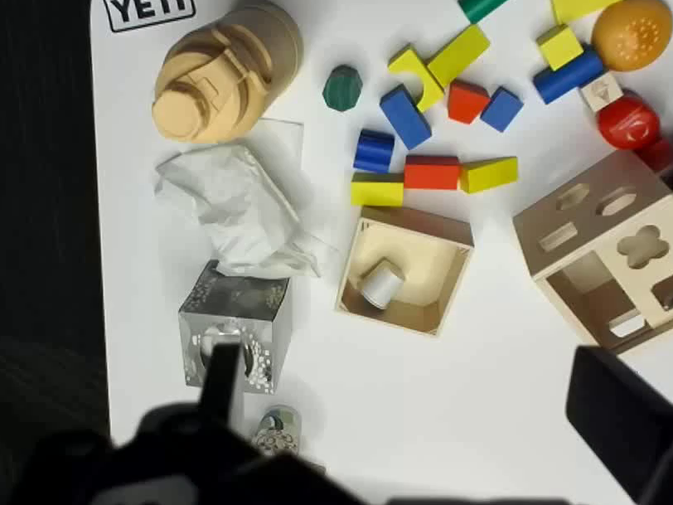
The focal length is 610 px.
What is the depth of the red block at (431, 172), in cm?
66.5
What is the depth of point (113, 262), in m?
0.852
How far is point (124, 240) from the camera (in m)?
0.829
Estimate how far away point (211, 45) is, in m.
0.510
